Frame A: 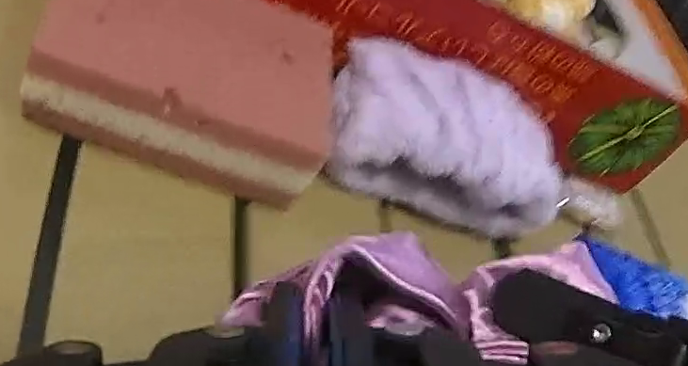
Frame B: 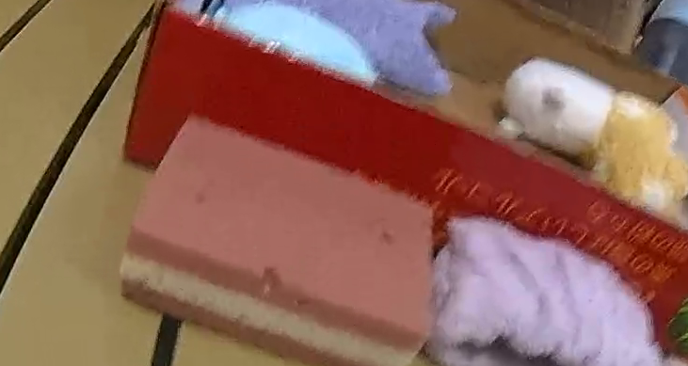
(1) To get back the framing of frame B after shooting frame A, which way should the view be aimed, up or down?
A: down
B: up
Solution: B: up
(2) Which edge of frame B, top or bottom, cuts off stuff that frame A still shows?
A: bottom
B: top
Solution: A: bottom
